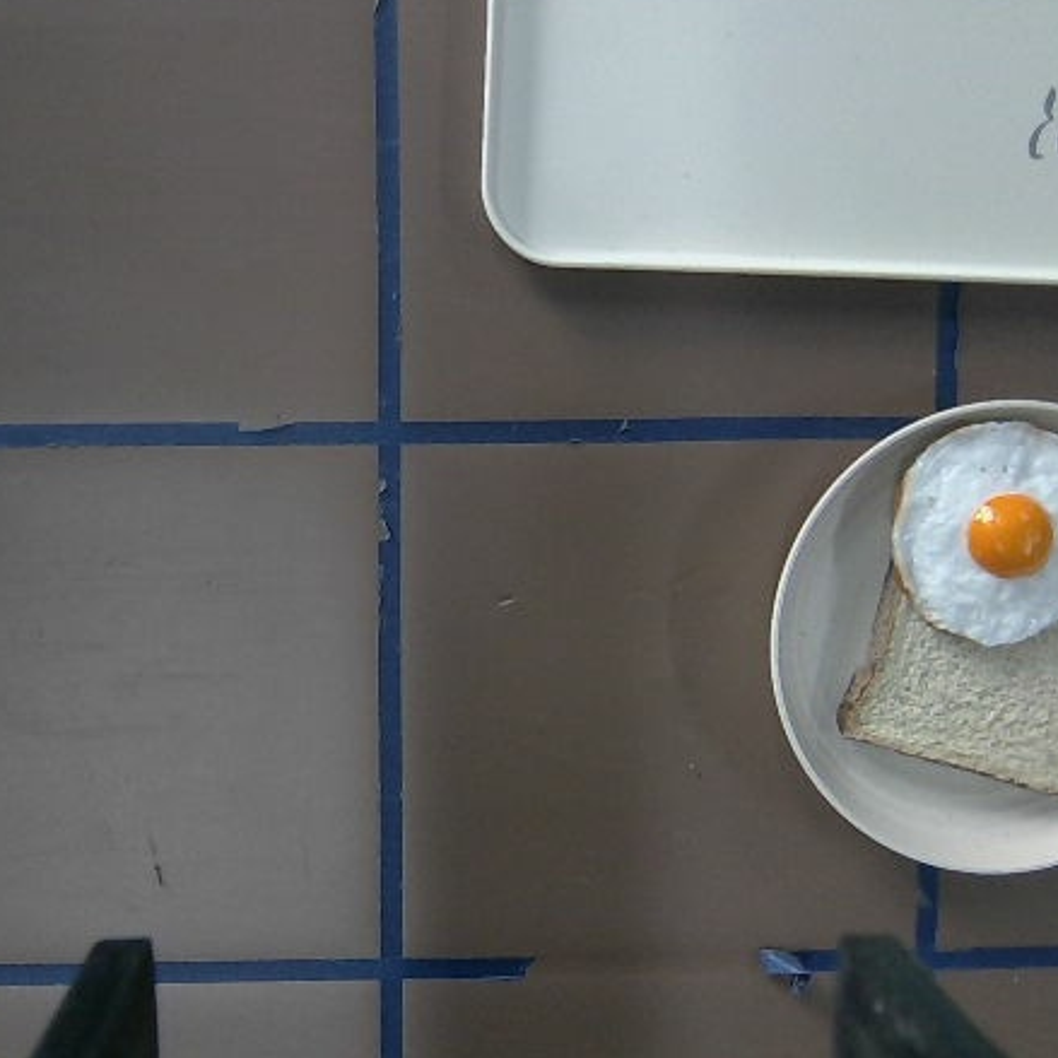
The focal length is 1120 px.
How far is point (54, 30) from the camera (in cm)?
46.2
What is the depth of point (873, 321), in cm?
47.7
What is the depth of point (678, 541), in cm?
48.3
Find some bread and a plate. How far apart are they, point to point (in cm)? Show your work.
Bread: pixel (1015, 712), depth ≈ 47.2 cm
Plate: pixel (948, 815), depth ≈ 48.1 cm
Difference across the image ≈ 5.2 cm
Depth difference = 48.1 - 47.2 = 0.9 cm
Straight-line distance = √(difference across the image² + depth difference²) = √(5.2² + 0.9²) = 5.3 cm
